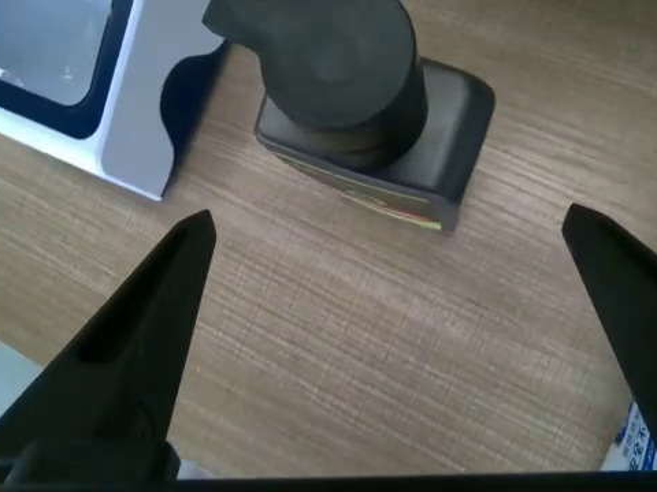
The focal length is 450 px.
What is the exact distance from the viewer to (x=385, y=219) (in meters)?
0.217

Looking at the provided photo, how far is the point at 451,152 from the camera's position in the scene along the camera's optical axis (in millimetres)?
110

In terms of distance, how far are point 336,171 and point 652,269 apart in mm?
75

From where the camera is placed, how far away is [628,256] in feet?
0.297

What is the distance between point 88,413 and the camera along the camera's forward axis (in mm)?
67

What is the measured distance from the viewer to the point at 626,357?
0.294ft

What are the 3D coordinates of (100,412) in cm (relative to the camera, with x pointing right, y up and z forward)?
(-3.3, -2.4, 6.7)

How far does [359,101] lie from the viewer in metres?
0.085

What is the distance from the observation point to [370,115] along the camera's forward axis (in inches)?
3.33

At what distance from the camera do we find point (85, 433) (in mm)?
64

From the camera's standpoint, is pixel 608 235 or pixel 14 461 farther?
pixel 608 235

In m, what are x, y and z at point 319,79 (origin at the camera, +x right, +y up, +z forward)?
(-0.002, 0.032, 0.086)

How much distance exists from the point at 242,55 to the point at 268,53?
0.168m

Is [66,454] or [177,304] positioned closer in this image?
[66,454]

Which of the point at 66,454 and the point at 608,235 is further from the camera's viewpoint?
the point at 608,235

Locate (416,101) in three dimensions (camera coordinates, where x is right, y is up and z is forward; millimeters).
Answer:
(19, 31, 96)

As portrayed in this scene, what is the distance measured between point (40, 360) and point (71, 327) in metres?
0.028

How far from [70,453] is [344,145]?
2.82 inches

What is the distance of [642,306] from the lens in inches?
3.30

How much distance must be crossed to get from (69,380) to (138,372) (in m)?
0.010
